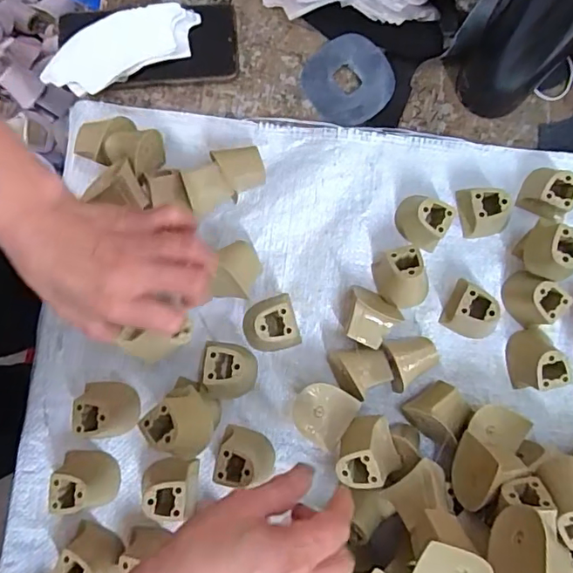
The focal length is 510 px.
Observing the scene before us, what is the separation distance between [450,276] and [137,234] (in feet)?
0.874

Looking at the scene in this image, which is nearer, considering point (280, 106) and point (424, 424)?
point (424, 424)

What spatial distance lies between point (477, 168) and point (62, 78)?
0.382 meters

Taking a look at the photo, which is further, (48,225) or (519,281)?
(519,281)

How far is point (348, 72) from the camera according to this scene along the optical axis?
0.455 meters

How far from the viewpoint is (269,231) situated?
17.60 inches

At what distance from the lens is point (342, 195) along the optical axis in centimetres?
44.1

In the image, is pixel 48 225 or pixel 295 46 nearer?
pixel 48 225

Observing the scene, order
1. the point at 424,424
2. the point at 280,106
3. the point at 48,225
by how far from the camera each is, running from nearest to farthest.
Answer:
the point at 48,225 < the point at 424,424 < the point at 280,106

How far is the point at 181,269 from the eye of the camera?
319 millimetres

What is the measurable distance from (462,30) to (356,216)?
187mm

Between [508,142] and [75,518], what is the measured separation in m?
0.487

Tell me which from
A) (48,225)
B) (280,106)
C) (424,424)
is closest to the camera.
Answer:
(48,225)

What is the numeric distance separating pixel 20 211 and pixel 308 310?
232 millimetres

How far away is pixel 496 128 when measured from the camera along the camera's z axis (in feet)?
1.463

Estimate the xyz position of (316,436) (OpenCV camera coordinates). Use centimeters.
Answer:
(2.4, 11.3, 40.2)

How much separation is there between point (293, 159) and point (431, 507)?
0.960 ft

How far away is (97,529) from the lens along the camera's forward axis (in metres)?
0.433

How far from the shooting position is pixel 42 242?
312mm

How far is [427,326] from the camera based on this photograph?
0.439 meters

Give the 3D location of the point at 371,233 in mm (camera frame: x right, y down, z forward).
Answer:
(76, -48, 443)

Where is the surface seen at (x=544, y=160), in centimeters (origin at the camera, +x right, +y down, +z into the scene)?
(23.5, -11.4, 43.9)

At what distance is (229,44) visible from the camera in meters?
0.455
